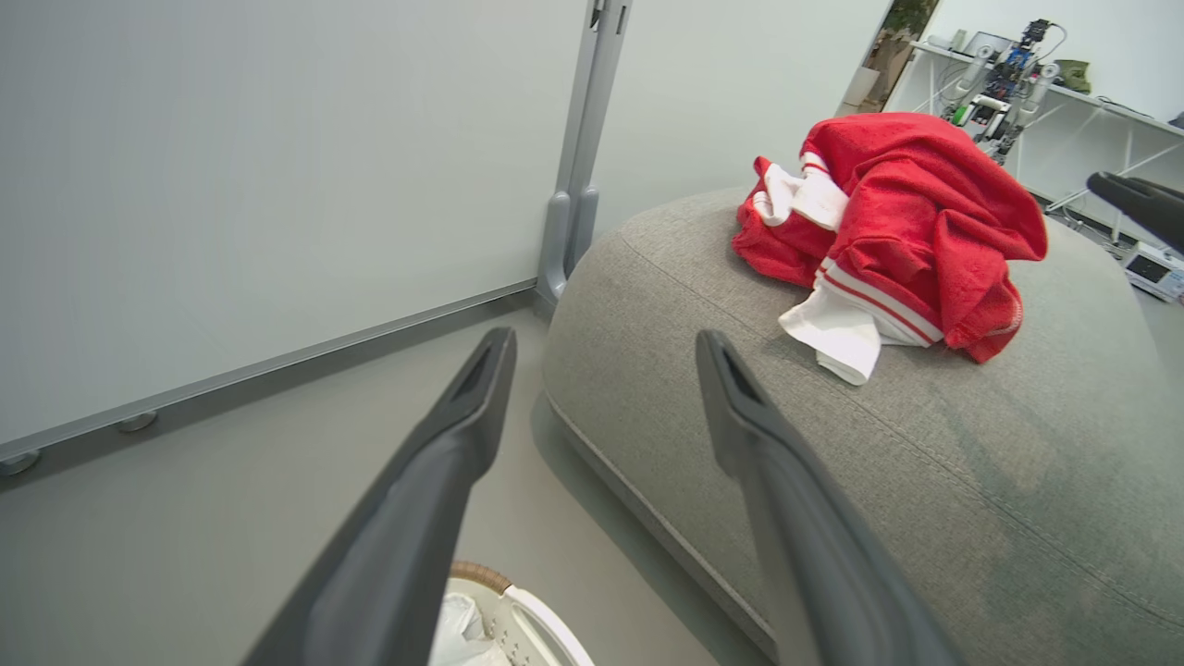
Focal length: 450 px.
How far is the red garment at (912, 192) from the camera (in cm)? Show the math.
Real span ~ 14.5 cm
Opposite edges: (861, 306), (945, 122)
Span in pixels = sqrt((945 - 861)**2 + (306 - 122)**2) = 202 px
Depth = focal length * real span / span in pixels = 450 * 14.5 / 202 = 32.3 cm
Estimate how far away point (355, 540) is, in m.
0.06
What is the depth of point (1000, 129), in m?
2.41
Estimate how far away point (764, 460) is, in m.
0.07
